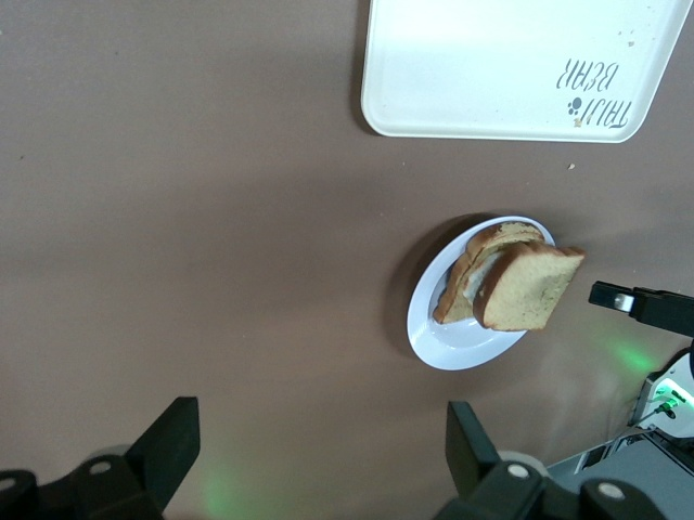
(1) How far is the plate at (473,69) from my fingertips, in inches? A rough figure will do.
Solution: ~15 inches
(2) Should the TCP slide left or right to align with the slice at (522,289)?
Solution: right
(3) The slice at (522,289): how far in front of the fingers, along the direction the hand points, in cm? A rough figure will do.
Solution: ~30 centimetres
